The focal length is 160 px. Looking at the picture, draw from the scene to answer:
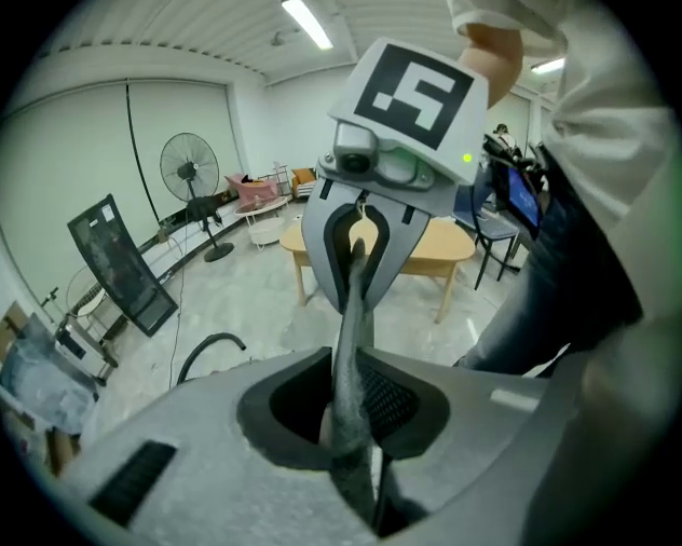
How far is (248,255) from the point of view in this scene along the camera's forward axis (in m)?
1.675

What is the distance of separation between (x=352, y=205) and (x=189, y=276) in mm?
2167

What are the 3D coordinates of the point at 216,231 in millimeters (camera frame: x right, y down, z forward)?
(-1939, -636, 2111)

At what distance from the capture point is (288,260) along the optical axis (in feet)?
4.978

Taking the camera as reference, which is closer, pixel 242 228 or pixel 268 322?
pixel 268 322

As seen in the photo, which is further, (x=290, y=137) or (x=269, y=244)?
(x=290, y=137)

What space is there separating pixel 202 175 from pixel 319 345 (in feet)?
7.161

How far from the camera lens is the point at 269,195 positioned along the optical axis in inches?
90.56

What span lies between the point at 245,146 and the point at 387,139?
11.580ft

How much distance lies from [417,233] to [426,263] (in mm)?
661

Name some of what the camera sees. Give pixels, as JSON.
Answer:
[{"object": "bag", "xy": [351, 318]}, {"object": "floor fan", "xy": [189, 167]}, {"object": "black rack", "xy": [113, 265]}]

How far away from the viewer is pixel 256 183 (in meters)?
2.157

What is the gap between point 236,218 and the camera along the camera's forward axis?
2.463m

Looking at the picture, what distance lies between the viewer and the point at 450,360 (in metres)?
0.685

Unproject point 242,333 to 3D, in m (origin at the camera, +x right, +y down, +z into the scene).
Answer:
(-0.624, 0.392, 0.906)

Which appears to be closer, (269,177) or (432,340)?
(432,340)

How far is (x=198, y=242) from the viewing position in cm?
183.1

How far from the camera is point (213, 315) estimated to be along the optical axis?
3.356 ft
